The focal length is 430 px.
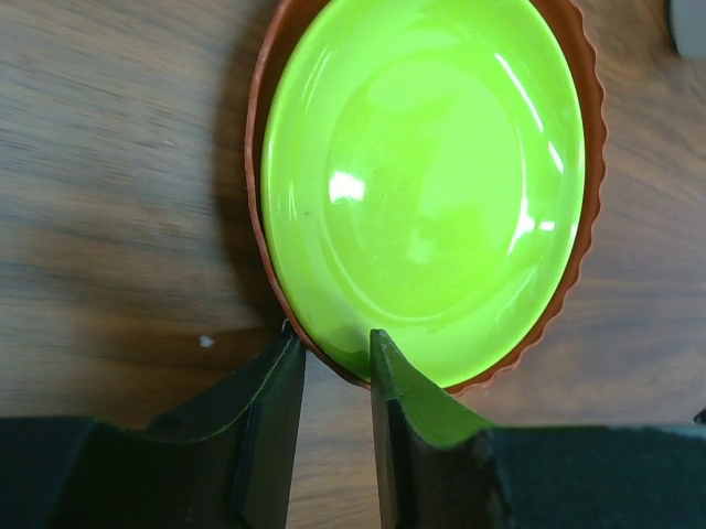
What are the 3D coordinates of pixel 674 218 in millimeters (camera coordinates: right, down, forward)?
(215, -34, 290)

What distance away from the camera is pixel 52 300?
112 millimetres

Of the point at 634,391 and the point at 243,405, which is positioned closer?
the point at 243,405

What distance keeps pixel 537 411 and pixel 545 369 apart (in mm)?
25

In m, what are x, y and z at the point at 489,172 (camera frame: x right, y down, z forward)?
(0.052, -0.038, 0.172)

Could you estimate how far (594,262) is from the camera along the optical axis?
0.246 metres

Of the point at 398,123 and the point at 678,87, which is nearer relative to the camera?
the point at 398,123

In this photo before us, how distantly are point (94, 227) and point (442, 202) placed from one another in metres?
0.114

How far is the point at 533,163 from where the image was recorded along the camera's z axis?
0.181 m

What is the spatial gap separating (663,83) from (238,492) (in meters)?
0.310

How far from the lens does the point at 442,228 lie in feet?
0.540

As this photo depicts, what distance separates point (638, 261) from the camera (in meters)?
0.273

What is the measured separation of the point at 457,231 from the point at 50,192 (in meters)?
0.132

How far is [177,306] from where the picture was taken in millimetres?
129

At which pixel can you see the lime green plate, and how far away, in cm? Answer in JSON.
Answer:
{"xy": [424, 186], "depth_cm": 15.7}

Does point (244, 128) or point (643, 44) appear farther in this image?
point (643, 44)

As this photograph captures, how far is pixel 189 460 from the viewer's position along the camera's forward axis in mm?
47

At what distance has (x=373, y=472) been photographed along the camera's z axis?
0.598ft
